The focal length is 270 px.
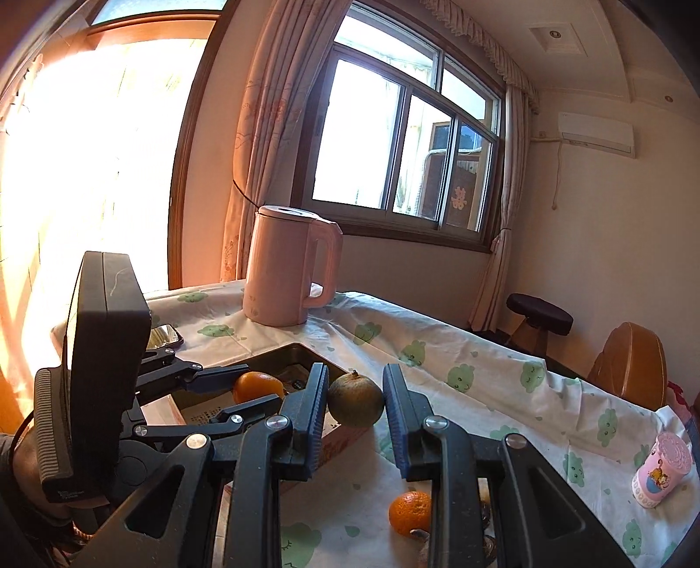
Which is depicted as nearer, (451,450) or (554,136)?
(451,450)

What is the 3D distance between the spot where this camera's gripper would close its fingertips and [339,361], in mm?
301

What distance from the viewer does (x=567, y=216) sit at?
1734 mm

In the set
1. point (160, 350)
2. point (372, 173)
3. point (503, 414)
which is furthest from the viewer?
point (372, 173)

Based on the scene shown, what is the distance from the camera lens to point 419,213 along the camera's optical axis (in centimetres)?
175.3

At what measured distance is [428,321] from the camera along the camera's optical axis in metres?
0.481

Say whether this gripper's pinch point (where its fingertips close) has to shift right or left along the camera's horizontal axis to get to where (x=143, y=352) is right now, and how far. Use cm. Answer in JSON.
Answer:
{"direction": "left", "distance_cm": 7.0}

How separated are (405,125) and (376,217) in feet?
2.068

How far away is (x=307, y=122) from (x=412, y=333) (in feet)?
3.594

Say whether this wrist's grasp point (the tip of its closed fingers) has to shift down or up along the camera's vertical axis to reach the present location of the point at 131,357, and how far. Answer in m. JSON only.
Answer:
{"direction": "up", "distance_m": 0.018}

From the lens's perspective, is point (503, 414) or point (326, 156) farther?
point (326, 156)

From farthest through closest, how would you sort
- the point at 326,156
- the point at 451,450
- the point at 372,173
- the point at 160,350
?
the point at 372,173, the point at 326,156, the point at 160,350, the point at 451,450

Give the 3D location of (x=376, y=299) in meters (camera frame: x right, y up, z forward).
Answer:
(0.049, 0.002, 0.553)

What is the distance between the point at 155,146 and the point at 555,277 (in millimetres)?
2895

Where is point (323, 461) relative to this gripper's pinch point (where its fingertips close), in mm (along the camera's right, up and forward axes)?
(-30, -123, 103)

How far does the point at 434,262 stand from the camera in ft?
5.941

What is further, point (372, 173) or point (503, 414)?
point (372, 173)

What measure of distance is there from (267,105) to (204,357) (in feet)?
3.201

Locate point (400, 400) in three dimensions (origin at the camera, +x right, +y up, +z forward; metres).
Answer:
(0.016, -0.035, 0.089)

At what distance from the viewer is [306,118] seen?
101.9 cm

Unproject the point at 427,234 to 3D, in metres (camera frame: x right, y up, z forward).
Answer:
(0.492, 0.442, 1.696)

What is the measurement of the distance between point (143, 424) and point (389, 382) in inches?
5.15

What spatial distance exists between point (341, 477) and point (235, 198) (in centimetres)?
103.6

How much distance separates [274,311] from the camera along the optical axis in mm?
491

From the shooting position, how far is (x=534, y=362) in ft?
1.217

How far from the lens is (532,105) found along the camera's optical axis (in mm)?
1648

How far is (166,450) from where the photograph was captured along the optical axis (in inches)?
3.97
